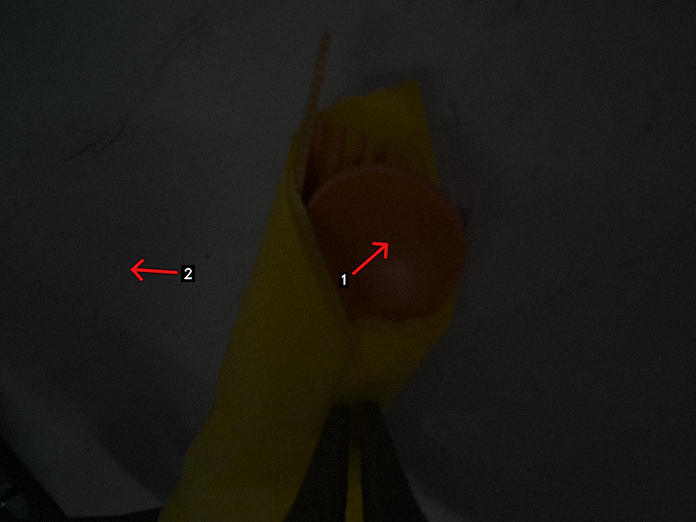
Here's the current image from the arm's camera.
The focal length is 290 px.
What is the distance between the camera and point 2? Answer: 14.7 centimetres
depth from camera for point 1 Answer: 7.6 centimetres
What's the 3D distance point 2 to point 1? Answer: 13.7 centimetres
